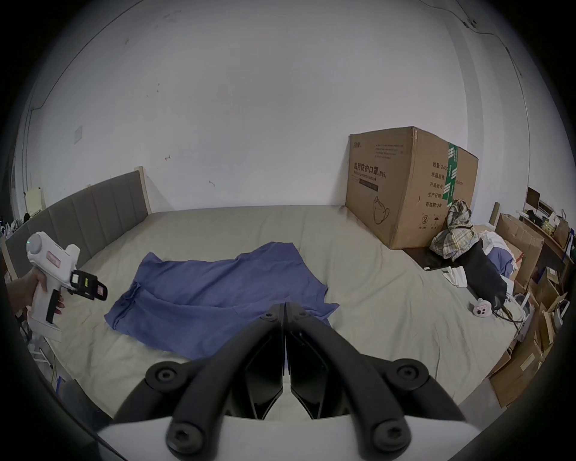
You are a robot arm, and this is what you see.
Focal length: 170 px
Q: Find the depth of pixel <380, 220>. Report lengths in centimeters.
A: Pixel <380, 220> sits about 71.2 cm away.
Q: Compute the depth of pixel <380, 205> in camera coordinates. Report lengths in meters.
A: Maybe 0.704 m.
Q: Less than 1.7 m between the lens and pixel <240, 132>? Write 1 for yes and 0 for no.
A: 1
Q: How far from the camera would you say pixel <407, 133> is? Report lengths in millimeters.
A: I'd estimate 452 mm.
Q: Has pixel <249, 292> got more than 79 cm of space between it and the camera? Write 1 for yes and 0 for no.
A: 0
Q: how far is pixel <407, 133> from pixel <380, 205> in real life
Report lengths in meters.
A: Around 0.346 m, point to point.
